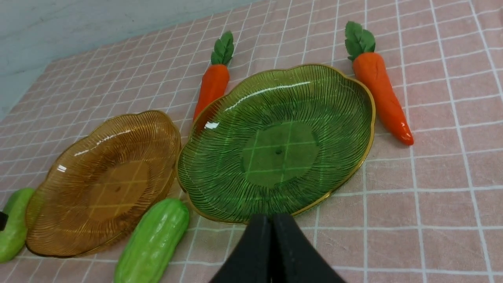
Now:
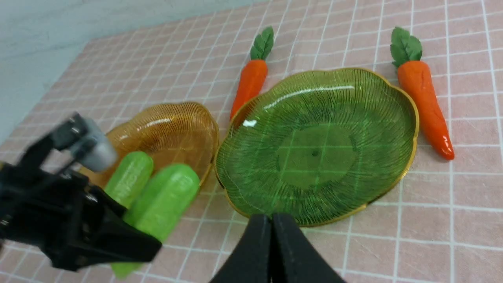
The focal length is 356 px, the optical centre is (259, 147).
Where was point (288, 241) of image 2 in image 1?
on the gripper
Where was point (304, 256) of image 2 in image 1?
on the gripper
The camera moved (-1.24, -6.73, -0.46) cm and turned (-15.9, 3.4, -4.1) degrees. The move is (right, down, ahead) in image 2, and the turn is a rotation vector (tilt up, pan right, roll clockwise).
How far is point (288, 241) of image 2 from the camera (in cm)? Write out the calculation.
Match in image 1: it moves with the camera, so can't triangulate
Depth ≈ 9.4 cm
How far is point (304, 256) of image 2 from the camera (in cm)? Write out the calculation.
Match in image 1: it moves with the camera, so can't triangulate
Depth ≈ 8.7 cm
